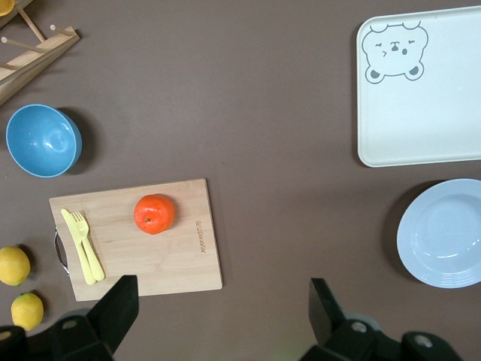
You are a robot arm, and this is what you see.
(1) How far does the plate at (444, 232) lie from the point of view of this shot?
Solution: 574 mm
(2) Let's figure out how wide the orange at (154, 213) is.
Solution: 78 mm
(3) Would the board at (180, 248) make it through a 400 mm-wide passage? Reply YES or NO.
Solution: YES
